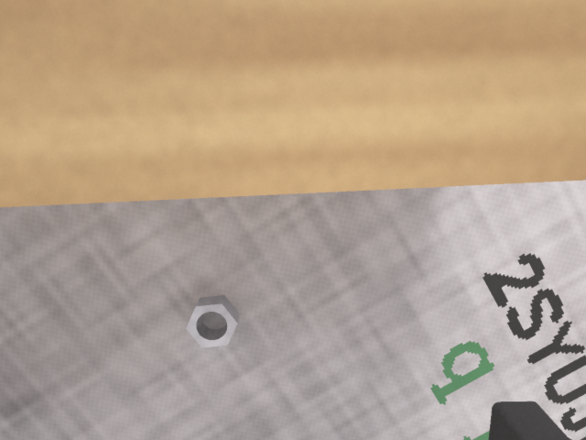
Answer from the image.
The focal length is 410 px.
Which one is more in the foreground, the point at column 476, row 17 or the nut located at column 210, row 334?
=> point at column 476, row 17
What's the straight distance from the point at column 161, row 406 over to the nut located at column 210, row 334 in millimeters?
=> 24
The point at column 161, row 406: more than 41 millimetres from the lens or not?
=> Yes
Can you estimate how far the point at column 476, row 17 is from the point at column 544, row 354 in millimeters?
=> 105
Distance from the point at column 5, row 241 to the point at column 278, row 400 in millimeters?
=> 70
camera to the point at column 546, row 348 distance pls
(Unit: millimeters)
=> 99
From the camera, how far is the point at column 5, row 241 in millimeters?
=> 88
